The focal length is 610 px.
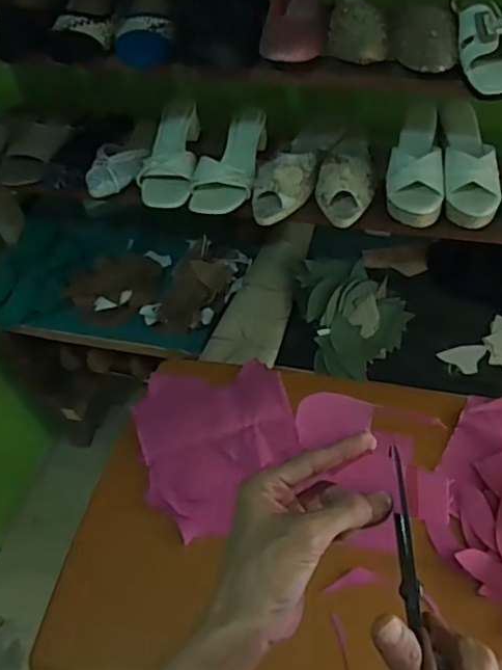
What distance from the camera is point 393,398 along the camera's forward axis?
890 mm

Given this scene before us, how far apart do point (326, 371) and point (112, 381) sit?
0.758 m

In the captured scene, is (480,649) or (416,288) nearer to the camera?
(480,649)

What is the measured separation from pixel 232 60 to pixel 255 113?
0.874ft

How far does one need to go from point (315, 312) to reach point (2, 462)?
876 mm

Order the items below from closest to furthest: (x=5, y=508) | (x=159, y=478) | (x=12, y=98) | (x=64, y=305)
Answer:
(x=159, y=478) → (x=64, y=305) → (x=12, y=98) → (x=5, y=508)

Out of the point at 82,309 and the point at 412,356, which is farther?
the point at 82,309

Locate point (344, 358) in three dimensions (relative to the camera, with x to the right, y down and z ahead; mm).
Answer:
(160, 40, 1023)

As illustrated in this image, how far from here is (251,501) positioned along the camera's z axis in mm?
398

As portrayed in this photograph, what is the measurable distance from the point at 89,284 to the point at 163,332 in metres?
0.179

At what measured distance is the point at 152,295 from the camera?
1169mm

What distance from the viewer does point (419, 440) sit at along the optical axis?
83.9 cm

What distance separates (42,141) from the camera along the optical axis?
1.065 meters

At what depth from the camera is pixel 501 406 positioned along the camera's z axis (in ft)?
2.781

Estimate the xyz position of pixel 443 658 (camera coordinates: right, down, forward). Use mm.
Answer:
(123, 205, 383)

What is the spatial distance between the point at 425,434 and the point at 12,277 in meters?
0.872

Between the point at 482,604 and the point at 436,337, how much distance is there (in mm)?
460

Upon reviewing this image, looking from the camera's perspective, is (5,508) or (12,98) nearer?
(12,98)

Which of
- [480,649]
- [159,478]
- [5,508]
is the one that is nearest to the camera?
[480,649]

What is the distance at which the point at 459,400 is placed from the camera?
86.9cm

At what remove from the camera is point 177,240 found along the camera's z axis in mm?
1264

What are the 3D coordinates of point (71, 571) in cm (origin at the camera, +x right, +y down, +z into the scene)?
(-21.9, 28.9, 76.4)

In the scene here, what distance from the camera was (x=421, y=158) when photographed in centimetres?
86.6
